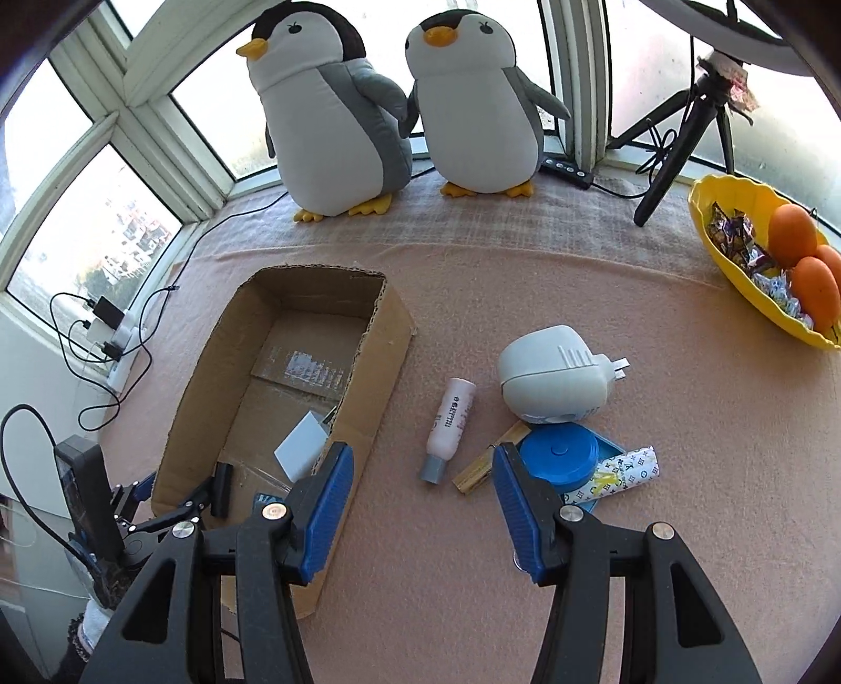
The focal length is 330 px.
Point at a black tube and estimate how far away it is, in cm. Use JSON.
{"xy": [222, 490], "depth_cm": 23.6}
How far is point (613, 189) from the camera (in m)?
0.282
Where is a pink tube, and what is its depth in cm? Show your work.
Pixel: (451, 428)
Edge pixels: (428, 483), (464, 379)
Size in the image = √((464 - 428)² + (483 - 379)²) = 110 px
Actual size ≈ 7.2 cm
Depth = focal length × actual size / size in the image = 330 × 7.2 / 110 = 21.6 cm
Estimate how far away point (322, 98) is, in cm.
24.0
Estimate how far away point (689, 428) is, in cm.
17.2
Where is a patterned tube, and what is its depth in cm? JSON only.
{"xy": [626, 474], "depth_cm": 16.4}
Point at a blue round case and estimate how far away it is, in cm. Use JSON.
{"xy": [560, 456], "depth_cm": 17.5}
